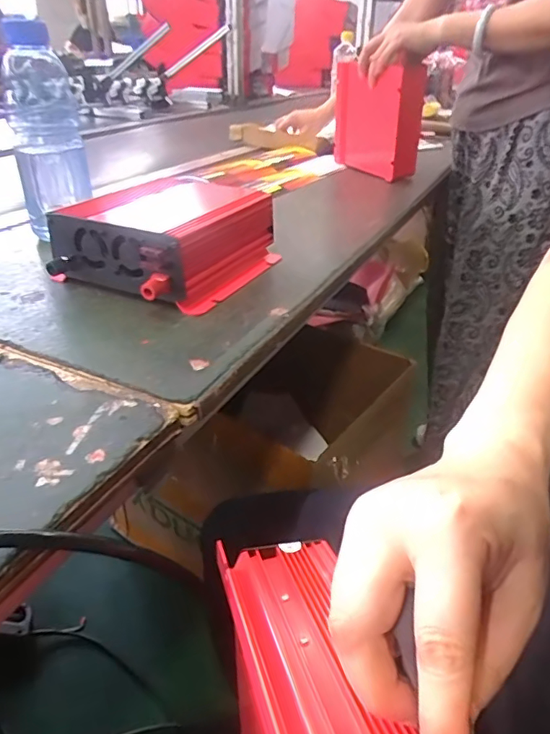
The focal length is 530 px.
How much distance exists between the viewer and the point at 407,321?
71.15 inches

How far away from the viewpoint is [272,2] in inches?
68.65

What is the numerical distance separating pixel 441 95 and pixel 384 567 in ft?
5.433

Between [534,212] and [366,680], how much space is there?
2.733 feet

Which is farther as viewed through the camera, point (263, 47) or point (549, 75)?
point (263, 47)

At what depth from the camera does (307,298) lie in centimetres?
47.6

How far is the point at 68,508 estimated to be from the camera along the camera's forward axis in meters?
0.261

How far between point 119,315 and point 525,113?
2.337ft

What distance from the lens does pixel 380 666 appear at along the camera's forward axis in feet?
0.596

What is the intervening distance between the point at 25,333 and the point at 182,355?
12.5cm

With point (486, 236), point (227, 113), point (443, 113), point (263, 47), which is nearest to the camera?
point (486, 236)

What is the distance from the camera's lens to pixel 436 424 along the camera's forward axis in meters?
1.066

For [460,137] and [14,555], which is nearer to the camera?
[14,555]

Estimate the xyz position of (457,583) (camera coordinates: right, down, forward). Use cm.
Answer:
(6.2, 7.3, 18.0)

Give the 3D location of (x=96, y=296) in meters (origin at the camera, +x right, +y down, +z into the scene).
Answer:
(-0.156, -0.061, 0.463)

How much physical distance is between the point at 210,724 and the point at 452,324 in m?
0.772

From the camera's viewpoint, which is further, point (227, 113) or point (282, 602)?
point (227, 113)

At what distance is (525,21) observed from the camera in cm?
70.3

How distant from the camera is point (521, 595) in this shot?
19.9cm

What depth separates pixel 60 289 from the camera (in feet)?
1.563

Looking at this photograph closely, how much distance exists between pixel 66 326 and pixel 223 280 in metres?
0.144

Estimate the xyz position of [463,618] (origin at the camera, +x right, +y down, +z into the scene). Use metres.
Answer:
(0.063, 0.084, 0.176)

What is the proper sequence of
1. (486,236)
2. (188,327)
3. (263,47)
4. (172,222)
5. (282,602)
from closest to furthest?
(282,602), (188,327), (172,222), (486,236), (263,47)
